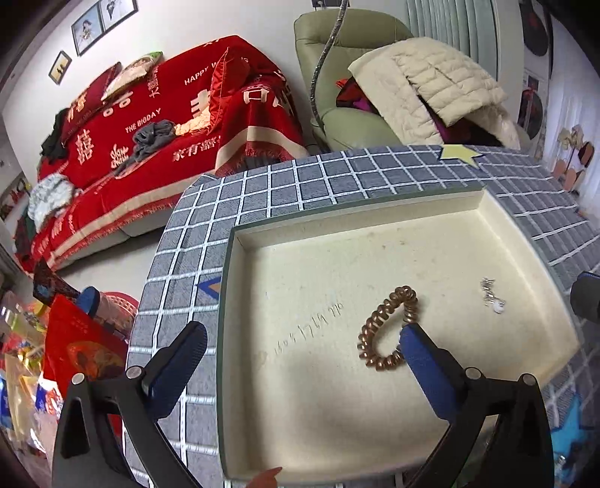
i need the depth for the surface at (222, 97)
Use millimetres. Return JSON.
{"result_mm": 749}

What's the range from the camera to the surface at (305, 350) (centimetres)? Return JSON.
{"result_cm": 16.1}

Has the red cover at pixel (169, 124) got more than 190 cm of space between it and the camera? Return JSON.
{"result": false}

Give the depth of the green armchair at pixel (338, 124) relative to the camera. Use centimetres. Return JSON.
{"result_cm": 60.2}

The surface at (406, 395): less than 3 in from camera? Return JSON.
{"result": false}

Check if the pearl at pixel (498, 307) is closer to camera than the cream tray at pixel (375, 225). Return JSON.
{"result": true}

